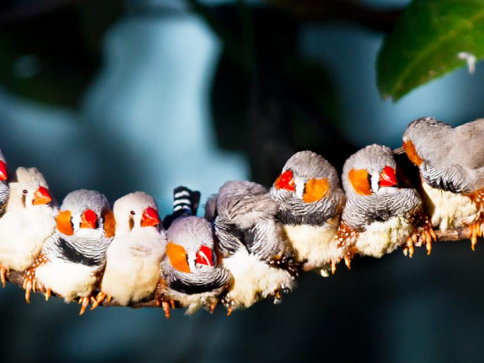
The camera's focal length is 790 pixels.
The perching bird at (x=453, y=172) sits 411 mm from the camera.
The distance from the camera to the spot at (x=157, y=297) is 427 mm.
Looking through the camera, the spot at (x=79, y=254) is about 409 mm away.
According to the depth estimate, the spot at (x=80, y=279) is 415 mm from the camera.
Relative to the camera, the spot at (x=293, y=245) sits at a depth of 424 mm.
